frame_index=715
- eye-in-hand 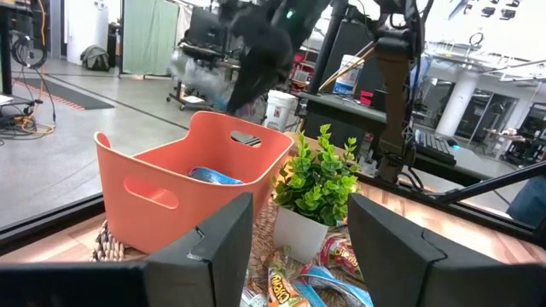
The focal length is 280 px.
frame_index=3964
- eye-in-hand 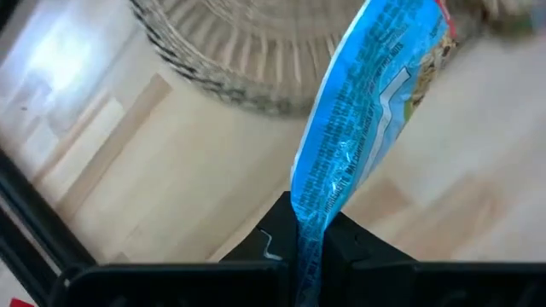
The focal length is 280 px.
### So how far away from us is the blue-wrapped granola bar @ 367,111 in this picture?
0.08 m.

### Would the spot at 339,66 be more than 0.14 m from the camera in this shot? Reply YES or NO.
NO.

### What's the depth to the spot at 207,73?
0.26 m.

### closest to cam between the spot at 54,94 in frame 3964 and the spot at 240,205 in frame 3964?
The spot at 240,205 in frame 3964.

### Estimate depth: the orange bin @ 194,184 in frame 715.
0.26 m.

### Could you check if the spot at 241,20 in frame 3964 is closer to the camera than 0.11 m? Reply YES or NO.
NO.

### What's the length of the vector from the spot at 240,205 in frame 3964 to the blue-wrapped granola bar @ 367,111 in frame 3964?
0.20 m.

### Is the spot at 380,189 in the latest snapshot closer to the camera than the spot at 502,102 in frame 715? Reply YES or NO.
YES.

